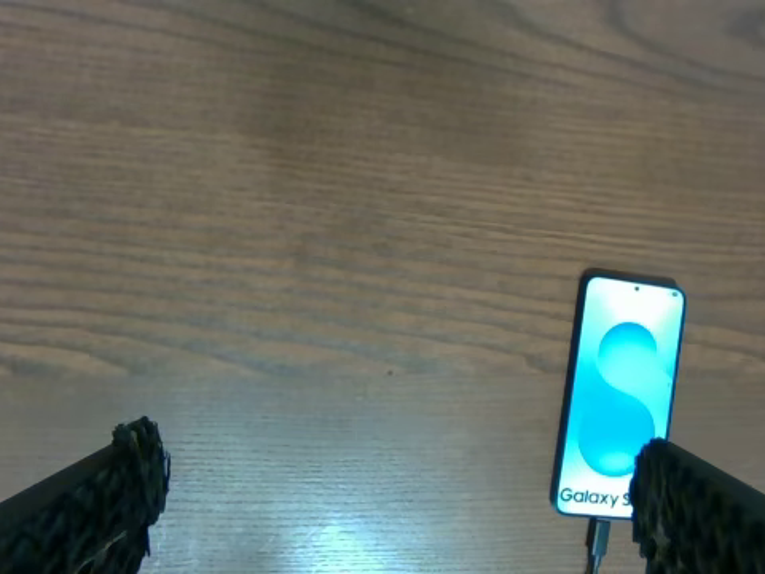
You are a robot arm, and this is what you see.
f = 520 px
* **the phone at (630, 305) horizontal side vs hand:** Right.
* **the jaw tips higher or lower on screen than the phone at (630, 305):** Lower.
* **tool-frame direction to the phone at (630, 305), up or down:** Down.
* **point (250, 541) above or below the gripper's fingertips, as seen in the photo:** Below.
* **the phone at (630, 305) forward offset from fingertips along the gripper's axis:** 23.2 centimetres.
